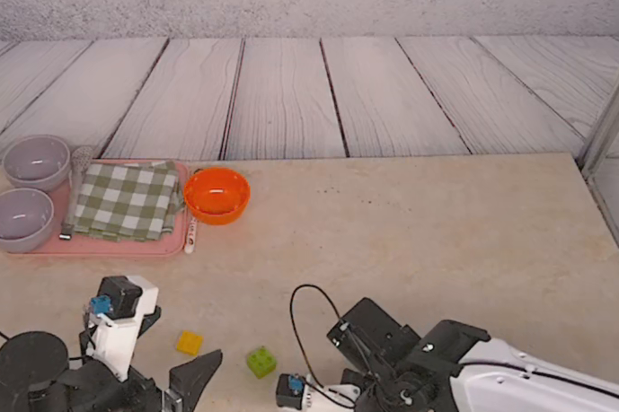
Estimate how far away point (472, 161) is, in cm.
125.6
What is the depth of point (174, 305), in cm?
104.6
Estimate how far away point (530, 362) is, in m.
0.57
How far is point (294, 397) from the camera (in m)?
0.75
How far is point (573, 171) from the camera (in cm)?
123.5
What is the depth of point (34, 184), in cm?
114.8
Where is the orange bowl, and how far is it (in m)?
(220, 196), 1.144 m
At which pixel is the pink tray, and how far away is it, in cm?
(65, 241), 111.4 cm
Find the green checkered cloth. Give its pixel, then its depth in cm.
(137, 200), 116.6 cm
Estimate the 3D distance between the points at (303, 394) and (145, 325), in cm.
19.0
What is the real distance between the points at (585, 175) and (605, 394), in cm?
85.2
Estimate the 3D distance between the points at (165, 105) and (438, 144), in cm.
50.6
